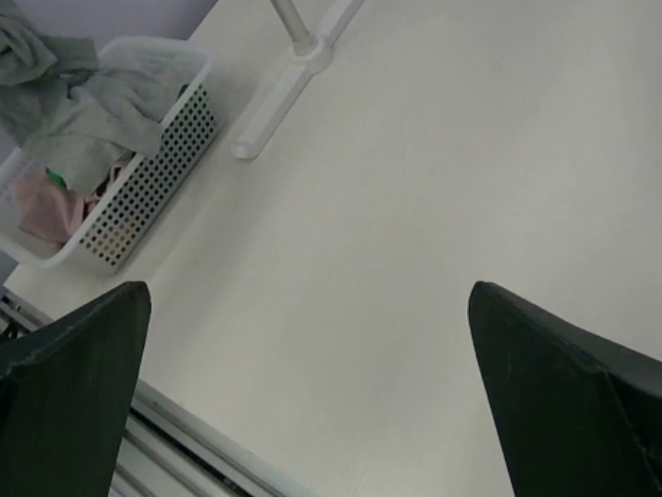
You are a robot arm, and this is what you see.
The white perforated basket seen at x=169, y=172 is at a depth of seventy-two centimetres.
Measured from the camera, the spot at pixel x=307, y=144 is seventy centimetres away.
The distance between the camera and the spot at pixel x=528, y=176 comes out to fifty-five centimetres.
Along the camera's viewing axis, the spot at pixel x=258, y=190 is seventy centimetres out.
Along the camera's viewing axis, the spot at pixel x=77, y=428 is ten centimetres out.
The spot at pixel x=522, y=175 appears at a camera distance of fifty-six centimetres.
